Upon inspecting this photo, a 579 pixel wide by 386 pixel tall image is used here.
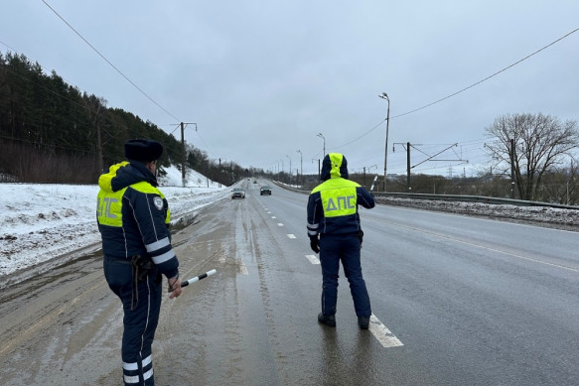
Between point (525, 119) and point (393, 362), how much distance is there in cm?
4890

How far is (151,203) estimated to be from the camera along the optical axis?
8.63 ft

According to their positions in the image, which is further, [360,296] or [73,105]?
[73,105]

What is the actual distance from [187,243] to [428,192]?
1476 inches

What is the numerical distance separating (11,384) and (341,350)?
2.86m

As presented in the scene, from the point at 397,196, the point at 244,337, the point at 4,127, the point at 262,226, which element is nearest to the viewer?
the point at 244,337

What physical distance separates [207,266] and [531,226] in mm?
12421

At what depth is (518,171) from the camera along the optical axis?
42.9 m

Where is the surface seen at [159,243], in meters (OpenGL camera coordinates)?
(-0.92, -0.36, -2.64)

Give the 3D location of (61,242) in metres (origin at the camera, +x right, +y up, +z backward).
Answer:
(-6.65, -1.45, -10.86)

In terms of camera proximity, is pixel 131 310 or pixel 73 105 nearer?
pixel 131 310

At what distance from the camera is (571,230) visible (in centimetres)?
1262

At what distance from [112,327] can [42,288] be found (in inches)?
107

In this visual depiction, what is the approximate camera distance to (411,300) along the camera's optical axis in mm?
5187

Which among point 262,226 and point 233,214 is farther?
point 233,214

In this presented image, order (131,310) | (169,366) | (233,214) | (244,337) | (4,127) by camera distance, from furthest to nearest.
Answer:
(4,127) > (233,214) > (244,337) > (169,366) > (131,310)

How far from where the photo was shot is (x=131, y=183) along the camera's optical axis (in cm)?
262

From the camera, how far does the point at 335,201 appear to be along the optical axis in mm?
4250

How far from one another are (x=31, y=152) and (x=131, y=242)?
4345cm

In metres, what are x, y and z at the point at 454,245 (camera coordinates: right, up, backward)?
(4.26, -1.36, -9.65)

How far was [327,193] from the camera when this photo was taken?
169 inches

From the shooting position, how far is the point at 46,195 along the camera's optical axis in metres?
18.5

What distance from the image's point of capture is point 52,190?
2020cm
